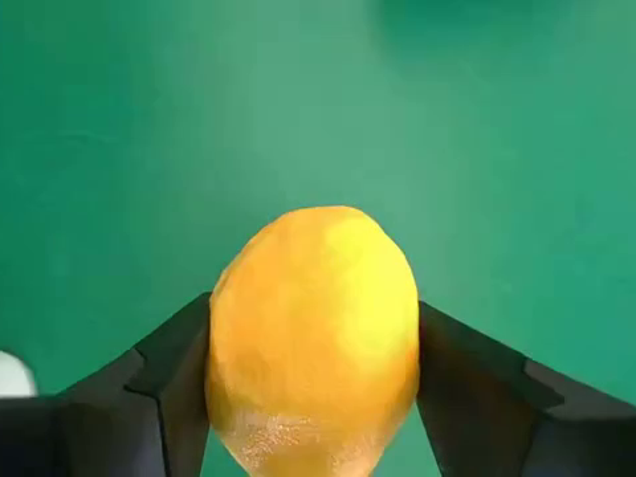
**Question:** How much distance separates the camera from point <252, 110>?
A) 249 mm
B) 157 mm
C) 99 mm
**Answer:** A) 249 mm

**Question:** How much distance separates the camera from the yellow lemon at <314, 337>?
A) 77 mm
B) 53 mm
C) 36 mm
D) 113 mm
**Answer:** A) 77 mm

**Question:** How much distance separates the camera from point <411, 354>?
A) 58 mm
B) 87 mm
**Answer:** B) 87 mm

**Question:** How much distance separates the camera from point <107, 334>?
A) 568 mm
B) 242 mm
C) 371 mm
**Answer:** B) 242 mm

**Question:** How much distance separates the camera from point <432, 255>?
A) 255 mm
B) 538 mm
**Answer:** A) 255 mm

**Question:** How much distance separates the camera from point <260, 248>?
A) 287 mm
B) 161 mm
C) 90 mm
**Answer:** C) 90 mm

